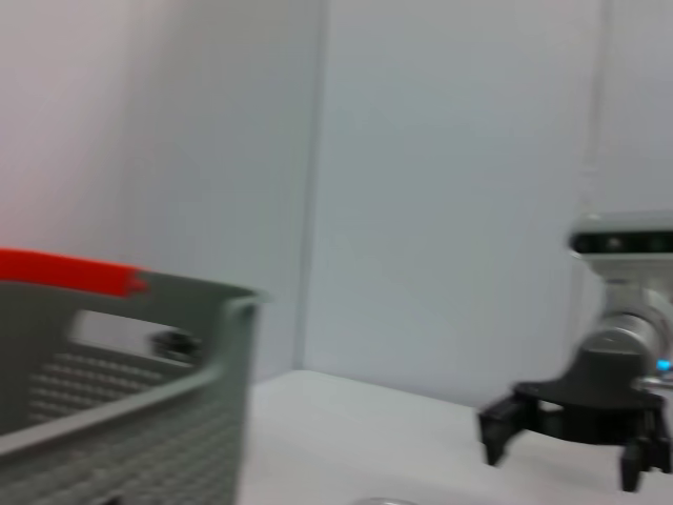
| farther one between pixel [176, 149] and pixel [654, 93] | pixel [654, 93] |
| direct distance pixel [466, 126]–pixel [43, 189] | 576mm |
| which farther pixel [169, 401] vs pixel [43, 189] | pixel [43, 189] |
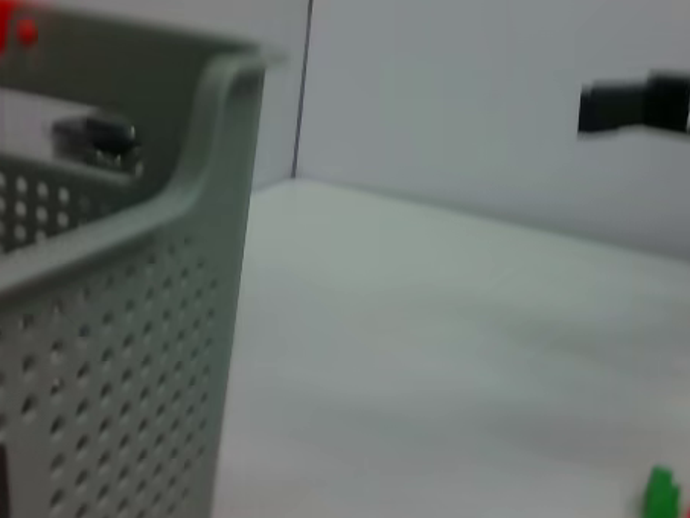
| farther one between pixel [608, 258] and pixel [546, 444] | pixel [608, 258] |
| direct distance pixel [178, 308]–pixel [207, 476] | 82mm |
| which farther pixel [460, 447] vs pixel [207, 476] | pixel [460, 447] |
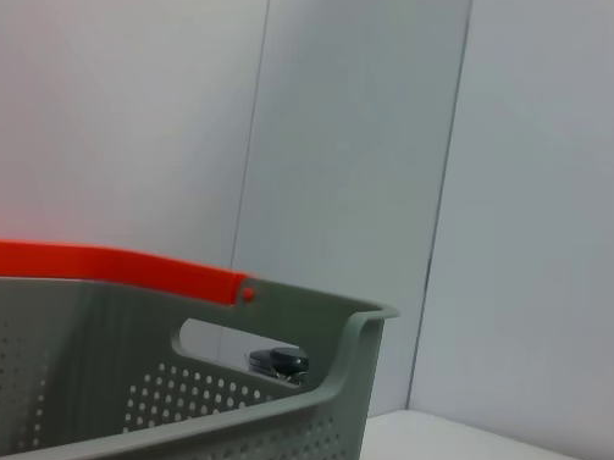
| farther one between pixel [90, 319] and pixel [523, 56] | pixel [523, 56] |
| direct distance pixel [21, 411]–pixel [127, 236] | 148mm |
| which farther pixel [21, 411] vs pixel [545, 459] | pixel [545, 459] |
